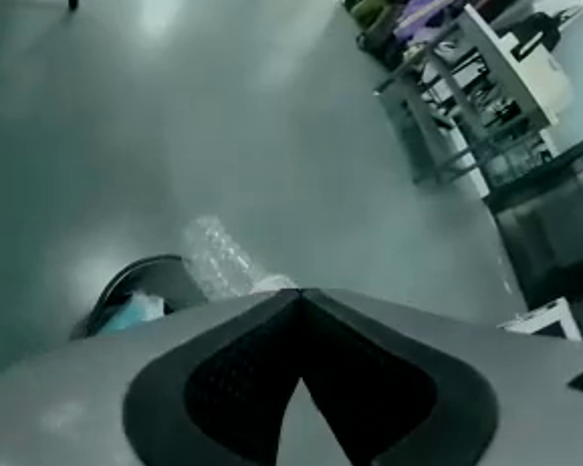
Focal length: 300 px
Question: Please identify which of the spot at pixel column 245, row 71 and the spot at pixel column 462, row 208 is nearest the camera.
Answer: spot at pixel column 245, row 71

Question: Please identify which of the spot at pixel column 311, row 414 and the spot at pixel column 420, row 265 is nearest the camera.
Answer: spot at pixel column 311, row 414

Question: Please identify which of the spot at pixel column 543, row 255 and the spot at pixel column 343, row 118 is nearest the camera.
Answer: spot at pixel column 343, row 118

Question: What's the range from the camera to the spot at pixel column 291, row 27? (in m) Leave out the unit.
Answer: 1.44

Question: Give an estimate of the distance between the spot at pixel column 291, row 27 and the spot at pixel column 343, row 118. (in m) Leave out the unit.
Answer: 0.65

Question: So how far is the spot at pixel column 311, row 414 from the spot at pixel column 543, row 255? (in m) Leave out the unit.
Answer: 2.10

